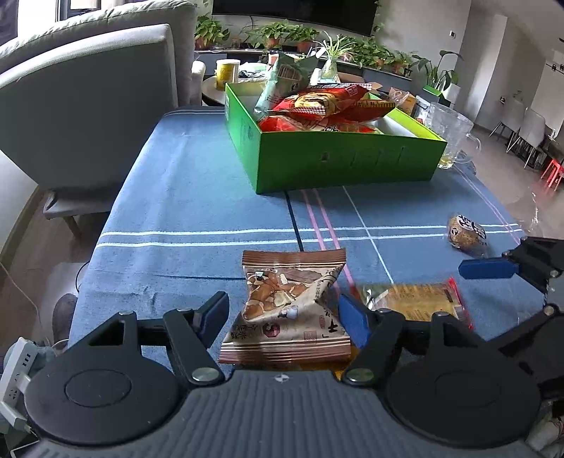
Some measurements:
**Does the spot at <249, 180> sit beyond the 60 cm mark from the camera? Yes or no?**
no

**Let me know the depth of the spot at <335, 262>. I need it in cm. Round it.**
16 cm, roughly.

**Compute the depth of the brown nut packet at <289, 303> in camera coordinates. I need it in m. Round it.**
Its depth is about 0.14 m.

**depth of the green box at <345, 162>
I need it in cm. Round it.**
I'd estimate 28 cm.

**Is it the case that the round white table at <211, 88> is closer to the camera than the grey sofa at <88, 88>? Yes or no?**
no

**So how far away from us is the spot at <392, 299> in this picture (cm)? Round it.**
It's roughly 16 cm from the lens.

